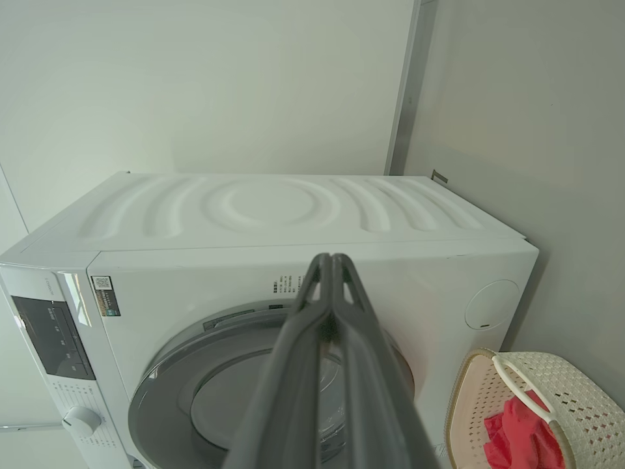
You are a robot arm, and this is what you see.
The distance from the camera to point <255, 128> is 73.4 centimetres.
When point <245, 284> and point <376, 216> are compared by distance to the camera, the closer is point <245, 284>.
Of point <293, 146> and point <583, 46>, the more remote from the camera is point <293, 146>.
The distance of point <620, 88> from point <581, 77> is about 5.4 centimetres.
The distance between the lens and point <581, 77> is 38.3 centimetres.
